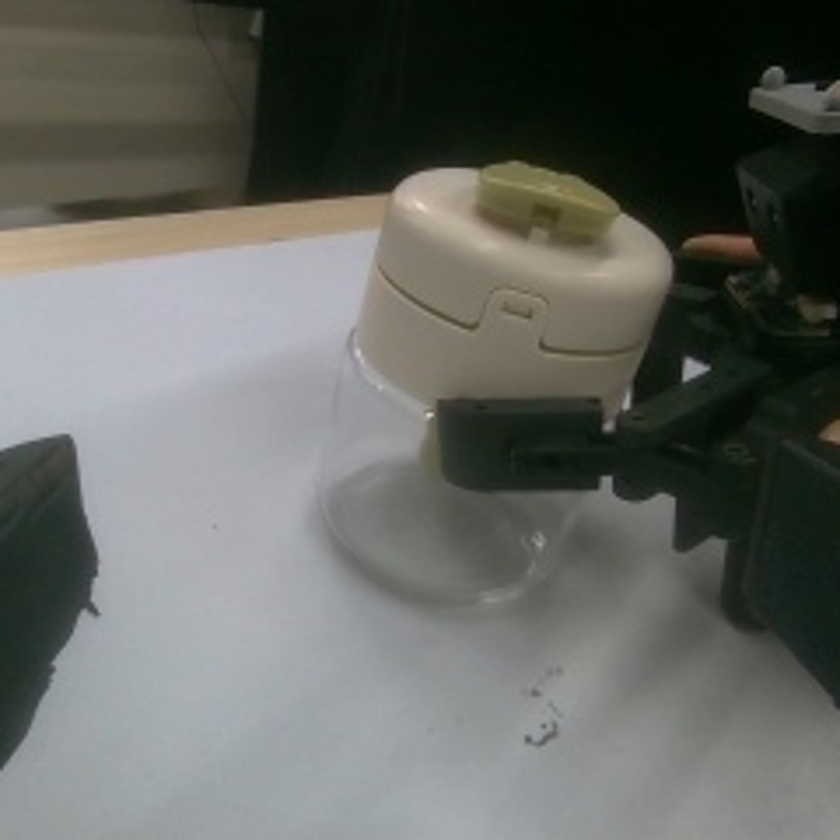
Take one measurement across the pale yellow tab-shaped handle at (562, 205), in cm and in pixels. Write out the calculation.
True size ≈ 3.1 cm
Edge pixels: (481, 183), (612, 219)
Size in pixels = √((612 − 481)² + (219 − 183)²) = 136 px
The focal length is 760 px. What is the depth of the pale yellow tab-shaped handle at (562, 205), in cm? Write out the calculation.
Distance = focal length × true size ÷ size in pixels = 760 × 3.1 ÷ 136 = 17.3 cm
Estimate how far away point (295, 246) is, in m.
0.465
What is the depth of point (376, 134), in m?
1.333
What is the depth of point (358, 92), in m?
1.362
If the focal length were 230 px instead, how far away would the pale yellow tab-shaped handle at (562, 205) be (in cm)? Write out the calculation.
Distance = focal length × true size ÷ size in pixels = 230 × 3.1 ÷ 136 = 5.2 cm
